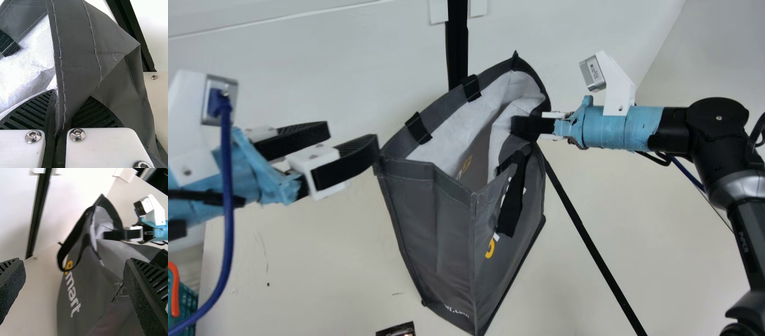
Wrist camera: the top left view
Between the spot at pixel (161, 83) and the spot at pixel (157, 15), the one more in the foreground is the spot at pixel (157, 15).
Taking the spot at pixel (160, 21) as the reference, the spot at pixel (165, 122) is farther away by 7.0 cm.
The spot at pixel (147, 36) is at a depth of 30.6 cm.
